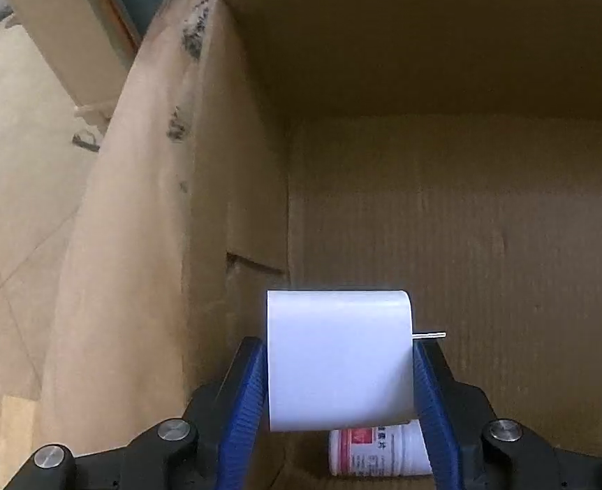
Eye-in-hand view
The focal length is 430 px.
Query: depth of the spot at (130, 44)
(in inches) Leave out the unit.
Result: 17.3
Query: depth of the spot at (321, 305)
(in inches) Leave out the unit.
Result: 4.6
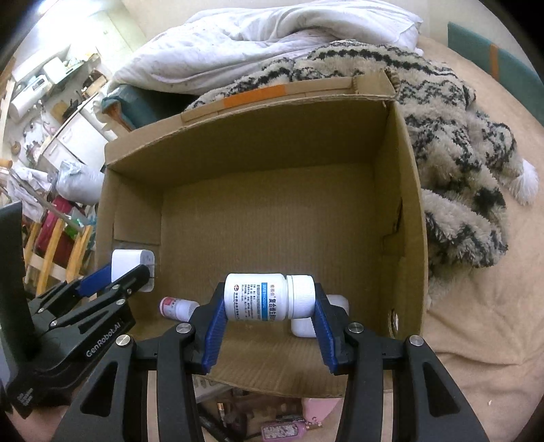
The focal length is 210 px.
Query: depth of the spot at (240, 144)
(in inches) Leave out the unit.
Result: 6.6
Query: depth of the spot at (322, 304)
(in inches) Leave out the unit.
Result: 3.8
